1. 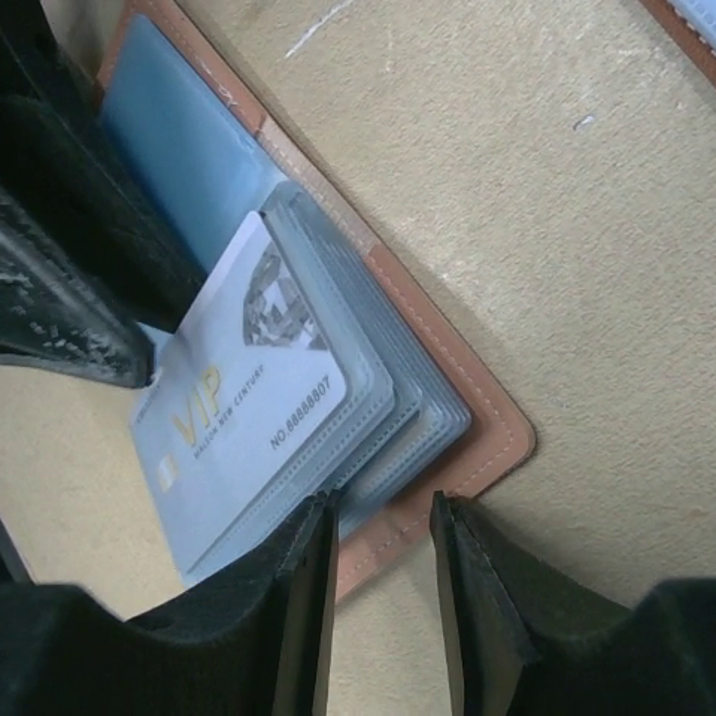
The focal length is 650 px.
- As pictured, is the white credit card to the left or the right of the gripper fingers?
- left
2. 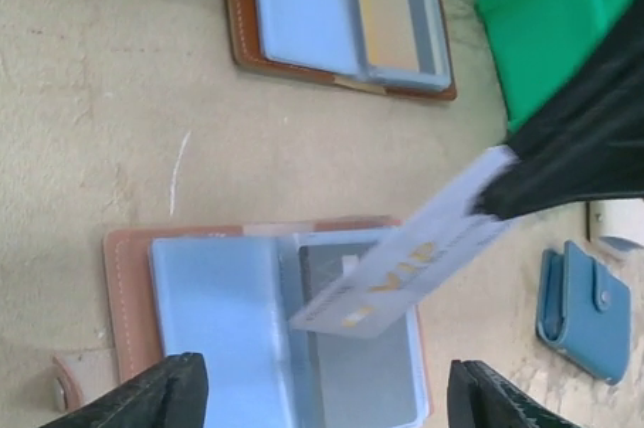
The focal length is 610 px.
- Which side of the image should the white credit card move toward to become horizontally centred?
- left
